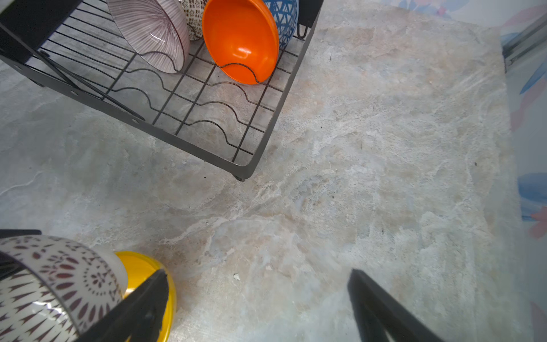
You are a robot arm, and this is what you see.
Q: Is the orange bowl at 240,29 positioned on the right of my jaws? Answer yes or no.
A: No.
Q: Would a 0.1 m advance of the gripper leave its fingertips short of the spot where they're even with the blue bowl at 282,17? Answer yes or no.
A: Yes.
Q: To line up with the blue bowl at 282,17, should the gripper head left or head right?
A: right
